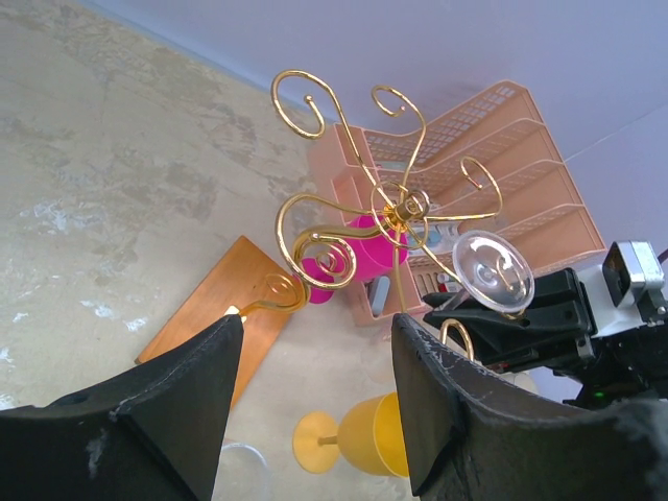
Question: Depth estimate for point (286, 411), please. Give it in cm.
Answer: 52.5 cm

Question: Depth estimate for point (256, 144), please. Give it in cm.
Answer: 67.4 cm

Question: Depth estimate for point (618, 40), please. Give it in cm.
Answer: 69.1 cm

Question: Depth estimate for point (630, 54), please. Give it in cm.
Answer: 71.7 cm

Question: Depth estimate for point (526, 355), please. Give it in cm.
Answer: 34.8 cm

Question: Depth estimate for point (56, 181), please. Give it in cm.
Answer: 47.2 cm

